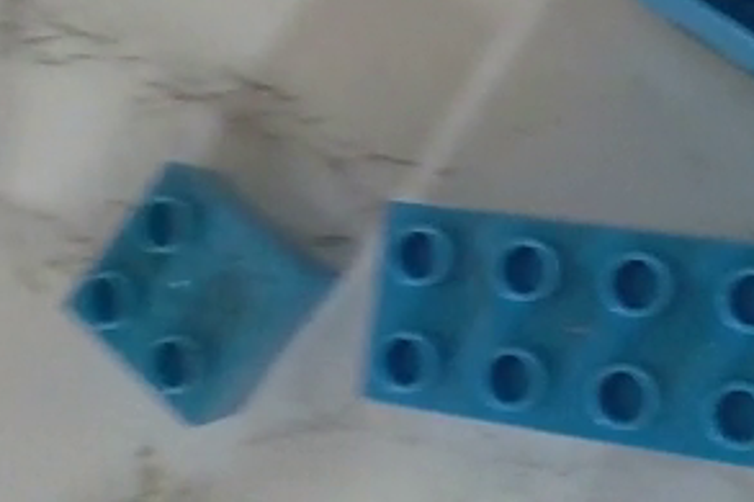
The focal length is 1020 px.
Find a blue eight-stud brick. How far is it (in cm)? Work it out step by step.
Position in the image: (585, 335)
Opposite edges: (574, 435), (605, 226)
Size in the image = sqrt((605 - 574)**2 + (435 - 226)**2) = 211 px
True size ~ 3.1 cm
Distance = focal length * true size / size in the image = 1020 * 3.1 / 211 = 15.0 cm
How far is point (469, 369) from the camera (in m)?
0.151
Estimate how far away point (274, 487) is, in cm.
17.9
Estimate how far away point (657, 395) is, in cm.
14.4
